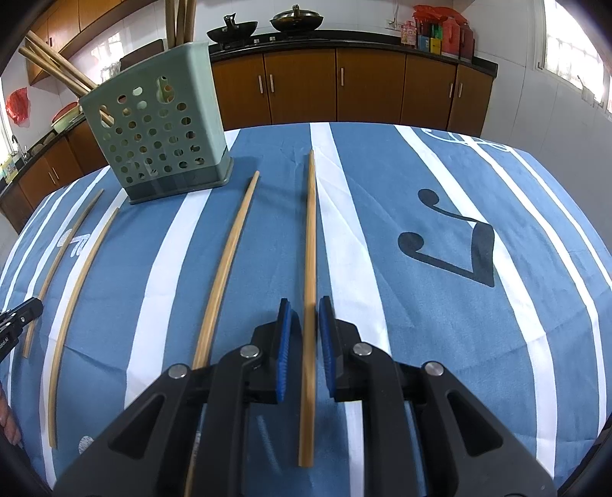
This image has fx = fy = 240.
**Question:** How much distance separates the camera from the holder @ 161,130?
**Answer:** approx. 16.2 cm

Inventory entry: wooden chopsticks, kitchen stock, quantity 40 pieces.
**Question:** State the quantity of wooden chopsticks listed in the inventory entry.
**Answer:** 40 pieces

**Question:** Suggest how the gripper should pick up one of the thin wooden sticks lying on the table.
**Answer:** Pinch it gently around the middle.

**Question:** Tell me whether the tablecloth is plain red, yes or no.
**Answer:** No, it's blue and white.

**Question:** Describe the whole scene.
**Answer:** A black two-fingered gripper reaches over a table covered with a blue-and-white striped cloth, where several thin wooden sticks lie near a green perforated container holding more sticks. Behind the table is a kitchen with brown wooden cabinets, a dark countertop and pans on a stove.

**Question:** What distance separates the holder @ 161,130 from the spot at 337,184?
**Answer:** approx. 17.3 cm

